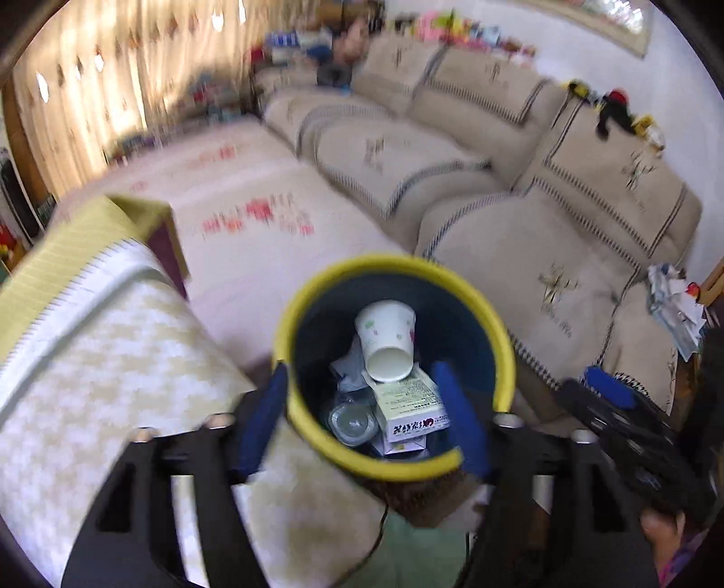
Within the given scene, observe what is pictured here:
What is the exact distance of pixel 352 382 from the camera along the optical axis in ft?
1.208

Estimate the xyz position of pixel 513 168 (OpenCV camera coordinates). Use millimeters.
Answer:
(669, -565, 983)

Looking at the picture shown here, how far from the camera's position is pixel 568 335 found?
0.560m

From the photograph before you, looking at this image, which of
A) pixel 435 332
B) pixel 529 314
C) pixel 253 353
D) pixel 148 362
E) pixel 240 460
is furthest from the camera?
pixel 253 353

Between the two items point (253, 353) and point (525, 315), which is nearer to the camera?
point (525, 315)

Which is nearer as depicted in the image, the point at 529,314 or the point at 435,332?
the point at 435,332

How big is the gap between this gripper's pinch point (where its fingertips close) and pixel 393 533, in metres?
0.141

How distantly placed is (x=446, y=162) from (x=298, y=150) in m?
0.825

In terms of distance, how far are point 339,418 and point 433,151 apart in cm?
99.7

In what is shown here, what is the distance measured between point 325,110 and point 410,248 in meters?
0.872

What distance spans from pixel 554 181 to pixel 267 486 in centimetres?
123.9

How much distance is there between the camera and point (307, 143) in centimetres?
123.2

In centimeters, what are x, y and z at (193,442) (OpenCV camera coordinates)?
(-4.8, 4.2, 6.2)

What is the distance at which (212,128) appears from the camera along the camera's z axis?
1634 mm

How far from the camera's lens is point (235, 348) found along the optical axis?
712 mm

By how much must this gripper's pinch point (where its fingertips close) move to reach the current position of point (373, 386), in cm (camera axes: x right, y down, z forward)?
(1.6, 6.7, 18.0)

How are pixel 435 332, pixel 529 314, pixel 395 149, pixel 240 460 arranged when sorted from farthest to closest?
1. pixel 395 149
2. pixel 529 314
3. pixel 435 332
4. pixel 240 460

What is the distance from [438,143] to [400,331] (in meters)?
1.035

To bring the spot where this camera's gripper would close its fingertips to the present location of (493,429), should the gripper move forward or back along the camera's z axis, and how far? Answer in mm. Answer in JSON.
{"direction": "back", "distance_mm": 58}

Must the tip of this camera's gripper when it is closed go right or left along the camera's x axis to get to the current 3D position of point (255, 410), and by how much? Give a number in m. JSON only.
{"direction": "left", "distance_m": 0.033}

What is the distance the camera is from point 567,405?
0.405ft

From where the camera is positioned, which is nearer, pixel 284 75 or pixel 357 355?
pixel 357 355

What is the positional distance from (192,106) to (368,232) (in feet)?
6.500

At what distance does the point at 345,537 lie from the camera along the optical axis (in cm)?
11.9

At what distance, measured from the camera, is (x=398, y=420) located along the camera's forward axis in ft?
0.798

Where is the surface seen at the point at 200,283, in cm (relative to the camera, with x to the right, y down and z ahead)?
(-52.7, -4.7, 82.0)

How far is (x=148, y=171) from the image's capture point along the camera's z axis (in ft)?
4.086
